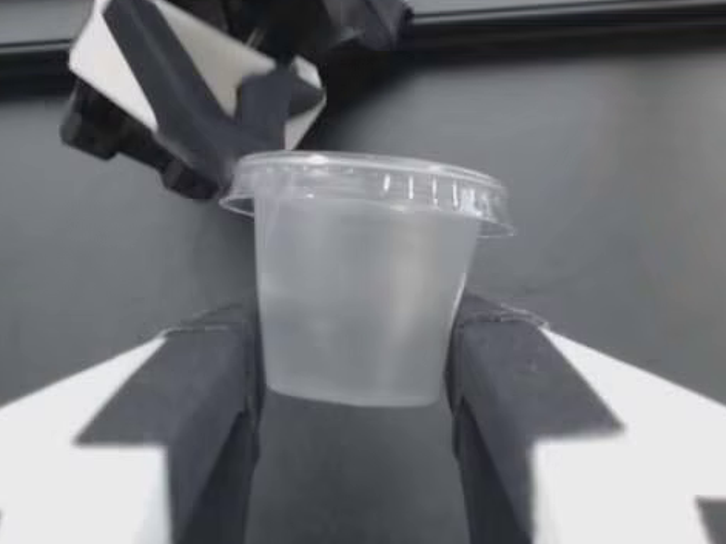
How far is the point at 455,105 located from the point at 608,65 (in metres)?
0.097

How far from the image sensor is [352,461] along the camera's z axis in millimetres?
347

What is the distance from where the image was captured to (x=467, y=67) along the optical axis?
0.570 metres

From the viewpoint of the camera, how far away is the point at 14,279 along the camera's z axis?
44.3 centimetres

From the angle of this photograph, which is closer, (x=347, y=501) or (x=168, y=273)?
(x=347, y=501)

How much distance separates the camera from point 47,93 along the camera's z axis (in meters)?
0.583

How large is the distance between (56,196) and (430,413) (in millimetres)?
240

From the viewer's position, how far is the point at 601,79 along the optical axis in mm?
547

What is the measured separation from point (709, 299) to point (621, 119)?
0.147m

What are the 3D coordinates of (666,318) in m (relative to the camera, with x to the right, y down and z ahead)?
(0.121, 0.018, 0.390)

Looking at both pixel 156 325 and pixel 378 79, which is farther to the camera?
pixel 378 79

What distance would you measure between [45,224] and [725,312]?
312 mm

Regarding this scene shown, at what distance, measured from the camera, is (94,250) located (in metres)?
0.456

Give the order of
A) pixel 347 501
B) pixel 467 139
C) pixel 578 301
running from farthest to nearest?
pixel 467 139 > pixel 578 301 > pixel 347 501

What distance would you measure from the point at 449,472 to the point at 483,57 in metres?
0.311

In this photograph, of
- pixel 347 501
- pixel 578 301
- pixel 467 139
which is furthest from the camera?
pixel 467 139

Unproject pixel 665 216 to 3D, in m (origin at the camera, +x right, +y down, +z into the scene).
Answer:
(0.136, -0.025, 0.443)

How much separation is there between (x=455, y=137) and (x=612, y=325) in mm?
160

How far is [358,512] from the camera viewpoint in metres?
0.329

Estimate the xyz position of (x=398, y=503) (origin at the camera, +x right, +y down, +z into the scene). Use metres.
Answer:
(0.012, 0.078, 0.331)

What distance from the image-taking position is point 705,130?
498 mm

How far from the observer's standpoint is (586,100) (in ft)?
1.739
